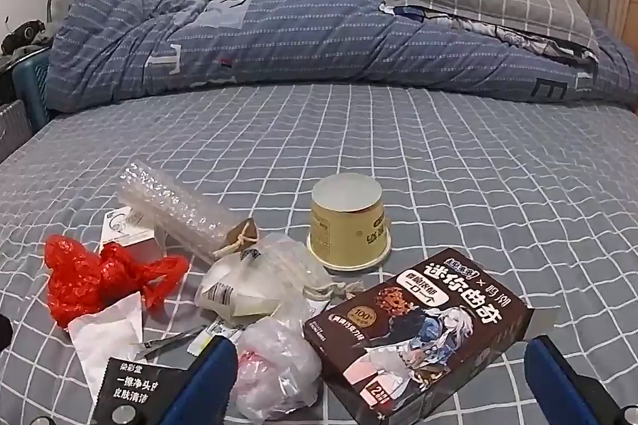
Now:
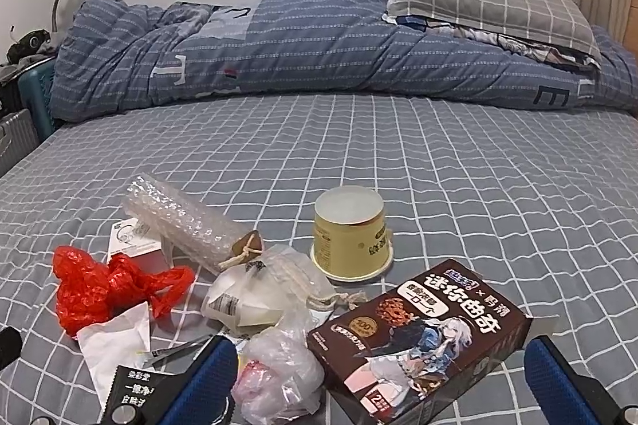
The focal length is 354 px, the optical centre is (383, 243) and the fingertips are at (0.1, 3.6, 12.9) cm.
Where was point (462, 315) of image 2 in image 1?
[463, 305]
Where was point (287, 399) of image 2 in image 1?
[284, 391]
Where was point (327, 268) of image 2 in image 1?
[325, 257]
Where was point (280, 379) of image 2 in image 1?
[277, 371]
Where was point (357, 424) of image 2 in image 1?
[355, 417]
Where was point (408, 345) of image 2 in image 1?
[408, 335]
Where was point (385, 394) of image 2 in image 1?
[385, 386]
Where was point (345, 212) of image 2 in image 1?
[343, 199]
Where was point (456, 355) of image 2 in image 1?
[457, 345]
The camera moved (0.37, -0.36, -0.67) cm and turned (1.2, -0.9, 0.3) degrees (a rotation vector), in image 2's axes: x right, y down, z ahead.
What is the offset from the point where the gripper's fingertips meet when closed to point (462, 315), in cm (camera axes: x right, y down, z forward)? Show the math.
Same point in image 1: (463, 305)
Lens distortion: small
With the camera's turn undone = (463, 305) rotated by (-1.2, 0.9, -0.3) degrees = (470, 312)
Disparity in x = 470 - 462 = 8 px, too small to triangulate
Depth ≈ 25.9 cm
Right of the camera ≈ 6.0 cm
Down from the camera ≈ 5.5 cm
From the fingertips = (right, down, depth) - fingertips = (6.0, 5.5, 25.9) - (0.1, 3.6, 12.9) = (5.9, 1.9, 13.0) cm
Between the fingers? no
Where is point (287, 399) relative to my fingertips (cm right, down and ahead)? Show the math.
Same point in image 1: (284, 391)
Lens distortion: too large to triangulate
Depth ≈ 19.3 cm
Right of the camera ≈ -5.8 cm
Down from the camera ≈ 9.4 cm
From the fingertips = (right, down, depth) - fingertips = (-5.8, 9.4, 19.3) - (0.1, 3.6, 12.9) = (-5.9, 5.8, 6.4) cm
Between the fingers? no
